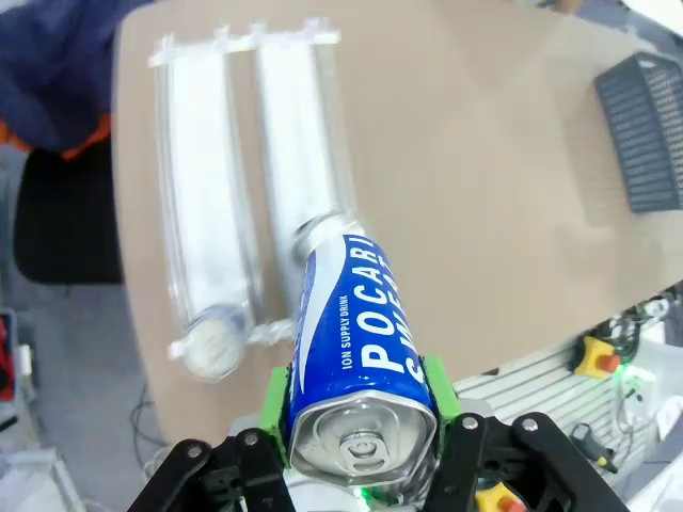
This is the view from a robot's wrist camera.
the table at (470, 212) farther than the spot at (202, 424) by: 3 inches
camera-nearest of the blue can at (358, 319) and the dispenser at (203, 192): the blue can
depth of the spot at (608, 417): 29 inches
